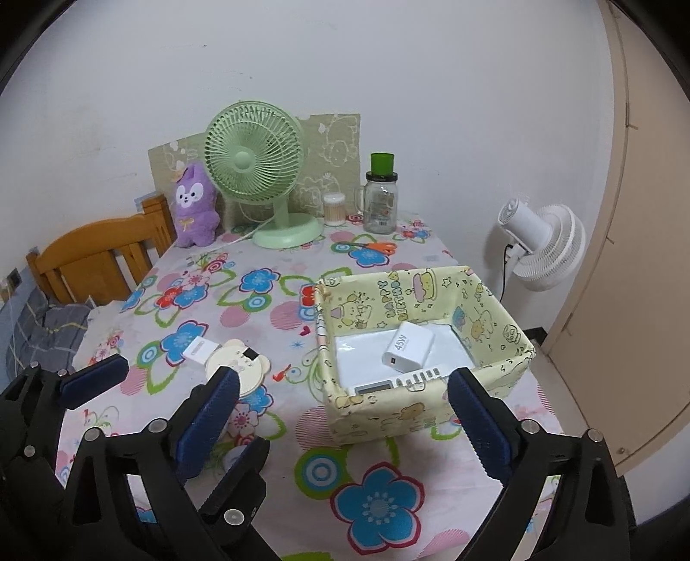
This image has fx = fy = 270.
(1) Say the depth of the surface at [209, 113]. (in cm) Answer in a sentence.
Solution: The surface at [209, 113] sits about 49.9 centimeters away.
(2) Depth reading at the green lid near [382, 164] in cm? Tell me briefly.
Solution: Maybe 51.7 centimeters.
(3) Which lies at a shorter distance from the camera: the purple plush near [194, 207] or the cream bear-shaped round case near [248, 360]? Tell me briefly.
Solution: Closer: the cream bear-shaped round case
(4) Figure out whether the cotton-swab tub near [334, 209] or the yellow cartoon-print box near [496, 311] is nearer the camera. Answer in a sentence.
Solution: I'd say the yellow cartoon-print box.
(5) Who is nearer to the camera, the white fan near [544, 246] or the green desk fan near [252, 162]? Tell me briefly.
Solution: The green desk fan, by the look of it.
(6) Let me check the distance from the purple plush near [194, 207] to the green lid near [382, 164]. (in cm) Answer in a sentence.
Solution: I get 45.9 centimeters.
